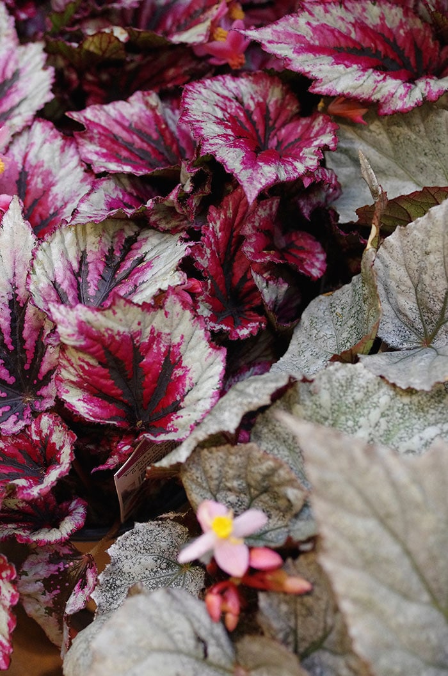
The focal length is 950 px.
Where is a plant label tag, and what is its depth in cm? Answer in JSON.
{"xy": [137, 474], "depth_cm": 54.7}
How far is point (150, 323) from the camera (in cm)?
51.8
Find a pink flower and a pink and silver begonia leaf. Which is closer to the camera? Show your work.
Pink flower: at (224, 536), depth: about 43.3 cm
Pink and silver begonia leaf: at (138, 366), depth: about 52.8 cm
Compare the depths: 43.3 < 52.8
Answer: pink flower
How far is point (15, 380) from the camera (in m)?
0.569
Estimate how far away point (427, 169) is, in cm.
63.7
